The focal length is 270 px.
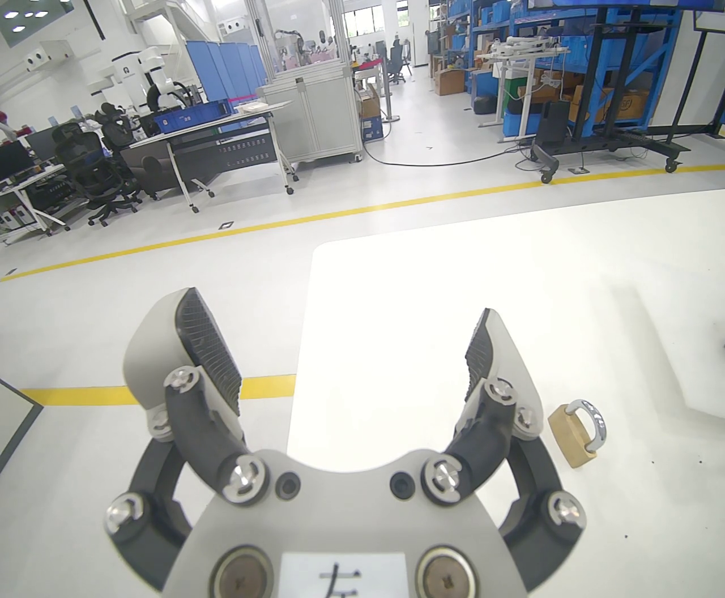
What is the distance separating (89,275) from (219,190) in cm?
152.1

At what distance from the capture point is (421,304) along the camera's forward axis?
378mm

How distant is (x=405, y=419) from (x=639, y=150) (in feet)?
10.697

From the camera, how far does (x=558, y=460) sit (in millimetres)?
228

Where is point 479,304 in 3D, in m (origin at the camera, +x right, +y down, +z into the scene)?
(0.170, 0.007, 0.361)

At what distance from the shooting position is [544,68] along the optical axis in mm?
2366

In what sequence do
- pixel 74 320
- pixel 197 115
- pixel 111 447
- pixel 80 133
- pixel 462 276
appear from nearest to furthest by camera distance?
pixel 462 276
pixel 111 447
pixel 74 320
pixel 197 115
pixel 80 133

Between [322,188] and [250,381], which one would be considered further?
[322,188]

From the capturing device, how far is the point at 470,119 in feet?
10.939

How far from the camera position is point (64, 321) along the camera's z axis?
1.778 meters

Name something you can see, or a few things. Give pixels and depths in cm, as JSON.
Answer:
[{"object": "padlock", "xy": [578, 434], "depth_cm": 21.5}]

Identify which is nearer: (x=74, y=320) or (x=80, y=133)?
(x=74, y=320)

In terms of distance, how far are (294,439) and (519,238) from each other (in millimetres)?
447

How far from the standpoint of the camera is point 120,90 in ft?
9.646

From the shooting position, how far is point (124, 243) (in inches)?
98.80

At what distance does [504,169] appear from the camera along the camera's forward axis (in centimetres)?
217.5

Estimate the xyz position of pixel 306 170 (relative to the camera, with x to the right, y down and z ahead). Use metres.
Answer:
(-0.518, -1.423, 2.962)
